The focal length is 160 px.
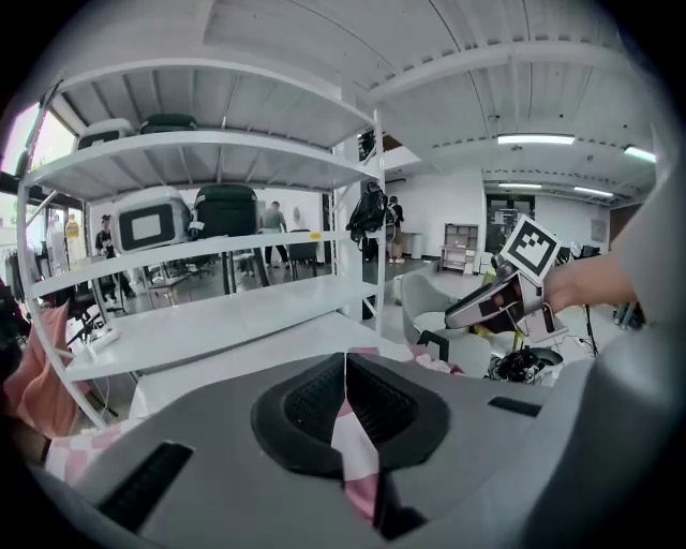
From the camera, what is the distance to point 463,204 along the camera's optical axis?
3.401 m

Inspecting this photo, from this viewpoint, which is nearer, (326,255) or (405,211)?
(326,255)

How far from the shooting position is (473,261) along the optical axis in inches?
129.34

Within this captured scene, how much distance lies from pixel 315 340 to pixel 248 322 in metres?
0.685

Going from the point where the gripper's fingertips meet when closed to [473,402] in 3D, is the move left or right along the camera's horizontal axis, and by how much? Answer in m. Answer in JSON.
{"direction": "right", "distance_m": 0.043}

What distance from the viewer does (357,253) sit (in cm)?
162.5

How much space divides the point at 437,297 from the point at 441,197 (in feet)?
13.230

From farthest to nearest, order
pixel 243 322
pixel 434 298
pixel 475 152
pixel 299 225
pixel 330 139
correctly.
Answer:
pixel 299 225 → pixel 475 152 → pixel 330 139 → pixel 434 298 → pixel 243 322

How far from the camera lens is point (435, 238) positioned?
13.338 feet

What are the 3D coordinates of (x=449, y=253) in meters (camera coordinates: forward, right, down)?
(3.911, 2.834, -0.523)

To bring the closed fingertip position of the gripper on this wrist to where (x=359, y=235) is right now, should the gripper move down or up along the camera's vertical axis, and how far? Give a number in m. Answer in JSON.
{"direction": "up", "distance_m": 0.280}

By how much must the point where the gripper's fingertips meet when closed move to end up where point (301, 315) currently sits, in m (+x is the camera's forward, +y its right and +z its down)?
(0.689, -0.228, 0.167)

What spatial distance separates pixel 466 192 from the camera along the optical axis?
10.752 ft

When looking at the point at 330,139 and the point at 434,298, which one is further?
the point at 330,139

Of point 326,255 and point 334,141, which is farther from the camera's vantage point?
point 326,255

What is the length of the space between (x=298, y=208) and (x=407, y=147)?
2843 mm

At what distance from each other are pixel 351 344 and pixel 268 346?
2.140ft

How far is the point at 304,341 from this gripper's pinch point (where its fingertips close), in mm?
1271

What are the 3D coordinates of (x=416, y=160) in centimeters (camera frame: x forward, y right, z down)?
(298.6, 158.7, -250.0)

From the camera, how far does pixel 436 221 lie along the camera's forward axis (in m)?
3.928

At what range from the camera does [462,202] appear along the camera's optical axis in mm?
3404

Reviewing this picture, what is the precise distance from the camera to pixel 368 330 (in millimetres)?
1370

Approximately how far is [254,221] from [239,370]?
0.961 meters

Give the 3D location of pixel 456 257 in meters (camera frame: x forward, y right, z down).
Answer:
(3.822, 2.977, -0.403)

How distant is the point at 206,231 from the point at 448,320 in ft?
2.706

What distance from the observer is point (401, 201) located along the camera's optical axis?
14.331ft

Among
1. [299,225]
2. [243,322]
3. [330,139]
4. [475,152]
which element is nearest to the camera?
[243,322]
